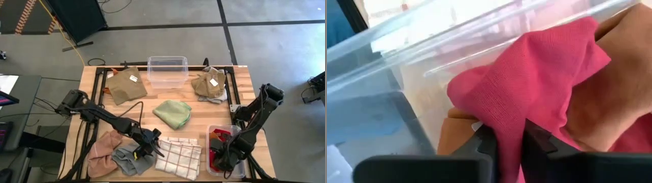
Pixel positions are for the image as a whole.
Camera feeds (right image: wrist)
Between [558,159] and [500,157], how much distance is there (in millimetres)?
35

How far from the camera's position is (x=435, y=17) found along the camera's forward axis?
18.0 centimetres

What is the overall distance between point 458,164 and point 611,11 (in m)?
0.205

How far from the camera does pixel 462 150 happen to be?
0.200ft

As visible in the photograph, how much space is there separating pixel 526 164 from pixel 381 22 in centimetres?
22.1

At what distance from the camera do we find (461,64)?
0.645 feet

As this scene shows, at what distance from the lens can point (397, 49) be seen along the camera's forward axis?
7.62 inches

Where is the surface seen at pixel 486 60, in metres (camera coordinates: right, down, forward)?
(-0.006, -0.036, 0.188)

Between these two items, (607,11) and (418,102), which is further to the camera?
(418,102)

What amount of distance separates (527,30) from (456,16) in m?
0.076

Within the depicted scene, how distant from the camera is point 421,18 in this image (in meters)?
0.185

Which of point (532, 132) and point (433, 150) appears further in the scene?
point (433, 150)

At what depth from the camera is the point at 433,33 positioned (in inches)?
7.24

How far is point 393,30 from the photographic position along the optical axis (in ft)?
0.631

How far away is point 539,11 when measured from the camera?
0.552 ft

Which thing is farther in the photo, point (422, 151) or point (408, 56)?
point (422, 151)

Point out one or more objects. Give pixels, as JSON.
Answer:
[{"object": "red towel", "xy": [506, 122]}, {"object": "rust-orange towel", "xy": [616, 102]}]

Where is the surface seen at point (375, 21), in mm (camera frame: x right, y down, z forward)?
(-139, -84, 195)
